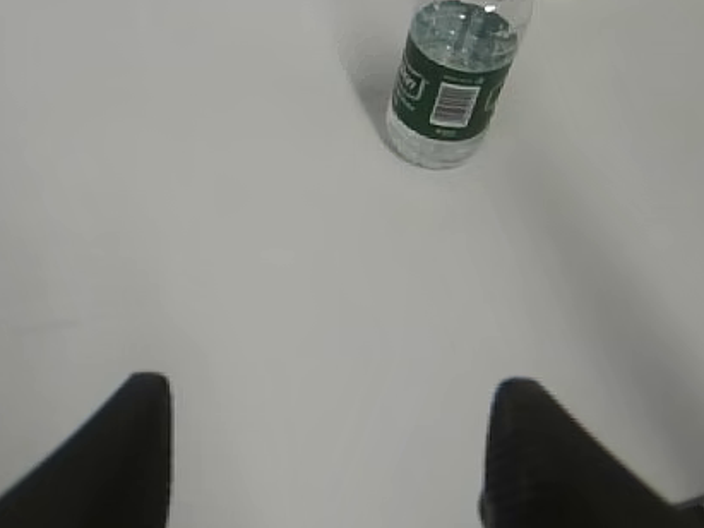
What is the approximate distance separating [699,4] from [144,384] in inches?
22.95

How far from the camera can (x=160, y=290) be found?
0.399m

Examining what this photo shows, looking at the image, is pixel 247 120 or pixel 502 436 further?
pixel 247 120

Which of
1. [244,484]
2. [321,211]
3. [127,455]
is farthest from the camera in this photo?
[321,211]

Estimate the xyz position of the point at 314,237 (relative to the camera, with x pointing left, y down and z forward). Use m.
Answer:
(0.019, -0.014, 0.430)

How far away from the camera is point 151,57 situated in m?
0.503

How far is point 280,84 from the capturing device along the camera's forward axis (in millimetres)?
501

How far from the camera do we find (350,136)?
480mm

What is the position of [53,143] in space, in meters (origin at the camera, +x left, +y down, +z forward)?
(0.162, -0.065, 0.449)

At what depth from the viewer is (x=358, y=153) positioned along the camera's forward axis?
0.472 m

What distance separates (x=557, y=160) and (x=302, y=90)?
15.5cm

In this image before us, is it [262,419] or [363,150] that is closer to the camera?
[262,419]

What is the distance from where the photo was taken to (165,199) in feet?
1.423

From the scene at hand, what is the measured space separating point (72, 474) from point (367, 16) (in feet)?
1.634

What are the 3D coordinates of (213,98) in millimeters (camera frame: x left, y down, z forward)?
(81, -97, 486)

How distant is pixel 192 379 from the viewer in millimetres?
373

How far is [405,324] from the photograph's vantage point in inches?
15.84

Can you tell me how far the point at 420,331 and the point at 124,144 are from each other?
0.192 meters

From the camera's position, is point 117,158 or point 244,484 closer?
point 244,484

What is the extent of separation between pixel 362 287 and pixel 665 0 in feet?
1.117

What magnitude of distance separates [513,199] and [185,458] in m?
0.222

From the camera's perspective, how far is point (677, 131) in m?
0.507

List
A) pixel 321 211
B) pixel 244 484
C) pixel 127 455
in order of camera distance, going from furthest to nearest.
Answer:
1. pixel 321 211
2. pixel 244 484
3. pixel 127 455
